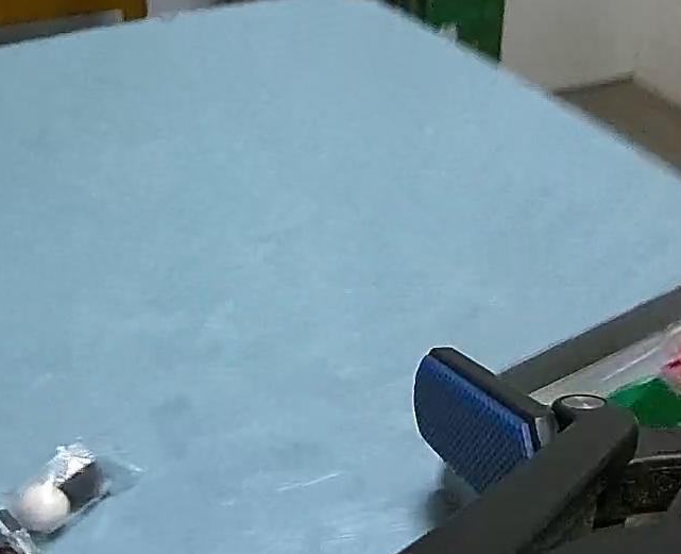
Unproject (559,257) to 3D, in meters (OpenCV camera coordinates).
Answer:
(0.105, -0.007, 0.370)

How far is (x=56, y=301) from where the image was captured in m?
0.331

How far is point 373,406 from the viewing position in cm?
29.1

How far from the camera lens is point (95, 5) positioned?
1263 mm

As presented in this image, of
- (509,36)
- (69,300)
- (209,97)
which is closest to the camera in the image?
(69,300)

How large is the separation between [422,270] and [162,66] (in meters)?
0.302

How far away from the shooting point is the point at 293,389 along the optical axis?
296 millimetres

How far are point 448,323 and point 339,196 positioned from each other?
112 millimetres

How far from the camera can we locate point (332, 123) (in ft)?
1.585

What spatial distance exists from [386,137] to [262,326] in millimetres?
186

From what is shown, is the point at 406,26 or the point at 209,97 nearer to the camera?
the point at 209,97

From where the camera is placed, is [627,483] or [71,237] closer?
[627,483]

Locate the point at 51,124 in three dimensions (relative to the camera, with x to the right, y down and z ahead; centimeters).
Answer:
(-18.4, -9.6, 47.4)

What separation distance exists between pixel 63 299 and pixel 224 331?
76 mm

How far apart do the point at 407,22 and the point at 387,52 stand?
0.232 ft

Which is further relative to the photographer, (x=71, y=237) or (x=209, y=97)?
(x=209, y=97)

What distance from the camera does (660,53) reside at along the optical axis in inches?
91.97

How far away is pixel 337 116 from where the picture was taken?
491mm

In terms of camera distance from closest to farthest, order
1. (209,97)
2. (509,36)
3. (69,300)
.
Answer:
(69,300) < (209,97) < (509,36)

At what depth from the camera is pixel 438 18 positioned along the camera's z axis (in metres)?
1.615

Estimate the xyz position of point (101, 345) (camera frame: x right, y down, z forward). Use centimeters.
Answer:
(-9.6, 2.9, 31.1)

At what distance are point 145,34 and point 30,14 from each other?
2.497ft

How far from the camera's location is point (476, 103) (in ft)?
1.682
